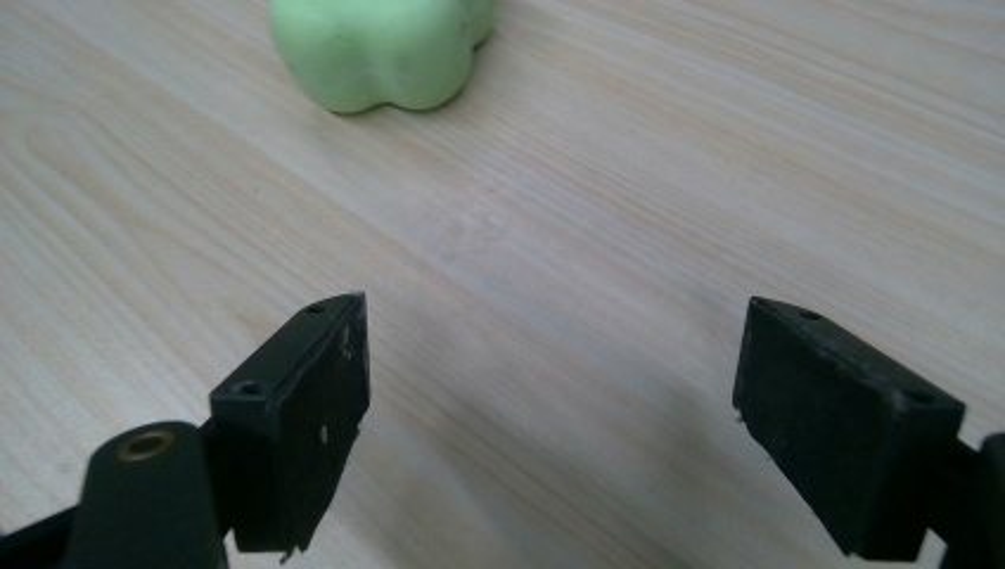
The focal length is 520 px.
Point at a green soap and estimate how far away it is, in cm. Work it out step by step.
Position in the image: (382, 46)
Endpoints: (283, 56), (472, 56)
Size in the image = 472 - 283 = 189 px
True size ~ 4.9 cm
Depth = focal length * true size / size in the image = 520 * 4.9 / 189 = 13.5 cm
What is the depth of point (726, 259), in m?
0.125
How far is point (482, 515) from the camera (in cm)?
11.0
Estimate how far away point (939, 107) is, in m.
0.135
